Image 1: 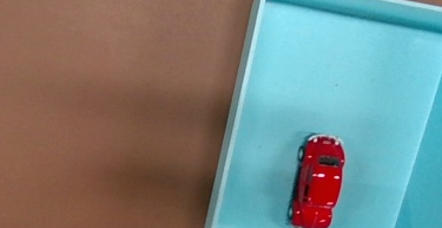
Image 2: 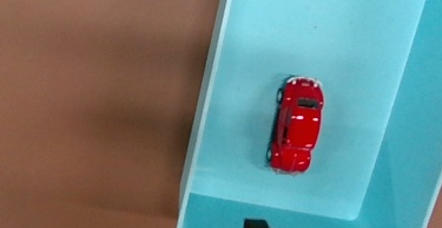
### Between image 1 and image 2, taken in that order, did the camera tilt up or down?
down

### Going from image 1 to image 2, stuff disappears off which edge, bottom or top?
top

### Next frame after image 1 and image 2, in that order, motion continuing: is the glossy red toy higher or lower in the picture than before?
higher

